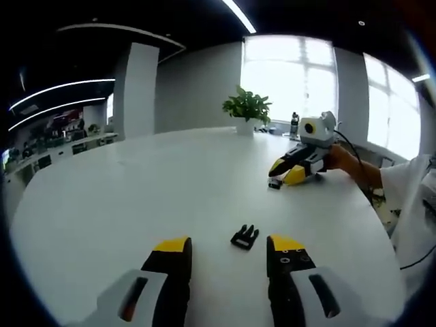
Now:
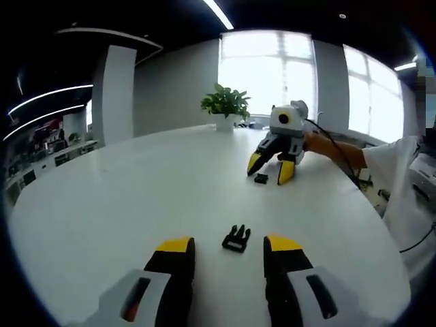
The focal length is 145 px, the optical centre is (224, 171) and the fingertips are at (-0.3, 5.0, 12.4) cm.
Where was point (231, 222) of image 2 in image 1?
[242, 222]
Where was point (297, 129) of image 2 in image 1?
[321, 139]
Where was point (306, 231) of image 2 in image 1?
[314, 236]
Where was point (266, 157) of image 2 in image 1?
[290, 164]
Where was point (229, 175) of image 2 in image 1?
[246, 178]
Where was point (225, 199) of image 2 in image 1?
[239, 201]
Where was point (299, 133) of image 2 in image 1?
[324, 144]
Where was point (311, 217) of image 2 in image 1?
[321, 224]
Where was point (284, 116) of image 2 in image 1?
[309, 126]
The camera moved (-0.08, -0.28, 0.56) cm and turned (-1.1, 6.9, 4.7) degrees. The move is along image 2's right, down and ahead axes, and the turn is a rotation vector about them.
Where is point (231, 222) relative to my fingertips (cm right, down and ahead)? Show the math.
In image 1: (242, 222)
Lens distortion: small
Corrected for the turn = (242, 222) rotated by (1.1, -6.9, -4.7) degrees = (228, 218)
Shift in y = 218 − 222 = -4 px, too small to triangulate
Depth by eye ≈ 15.0 cm
Right of the camera ≈ 0.7 cm
Down from the camera ≈ 5.6 cm
Offset = (right, down, depth) − fingertips = (0.7, 5.6, 15.0) − (-0.3, 5.0, 12.4) = (1.0, 0.6, 2.6) cm
Would closing now pinch that exact spot? no
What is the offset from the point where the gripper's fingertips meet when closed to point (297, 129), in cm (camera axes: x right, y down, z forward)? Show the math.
In image 1: (321, 139)
Lens distortion: too large to triangulate
Depth by eye ≈ 23.7 cm
Right of the camera ≈ 13.6 cm
Down from the camera ≈ -7.7 cm
Offset = (right, down, depth) − fingertips = (13.6, -7.7, 23.7) − (-0.3, 5.0, 12.4) = (13.9, -12.7, 11.3) cm
Would closing now pinch that exact spot? no
